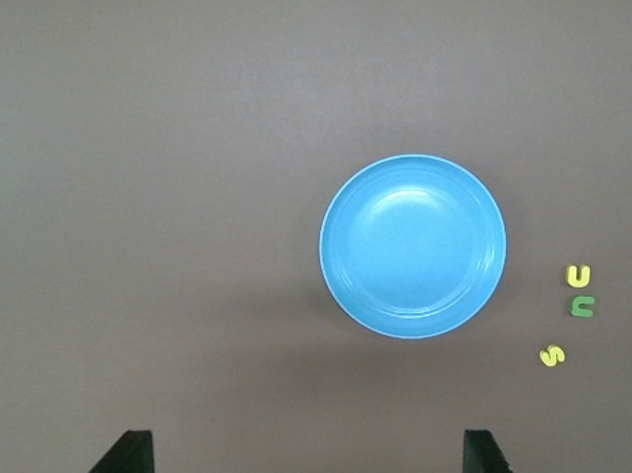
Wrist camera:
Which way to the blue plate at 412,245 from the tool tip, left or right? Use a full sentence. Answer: Relative to the end effector, the blue plate at 412,245 falls on the right.
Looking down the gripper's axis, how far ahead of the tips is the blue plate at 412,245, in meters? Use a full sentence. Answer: In the pointing direction, the distance still to close between the jaws and the blue plate at 412,245 is 0.415 meters.
